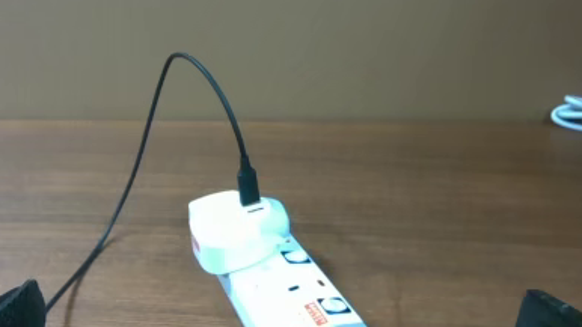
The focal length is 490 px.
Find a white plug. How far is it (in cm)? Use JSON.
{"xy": [240, 231], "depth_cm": 34.0}
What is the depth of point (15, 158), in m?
0.56
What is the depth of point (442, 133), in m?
0.60
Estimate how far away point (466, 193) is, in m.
0.48
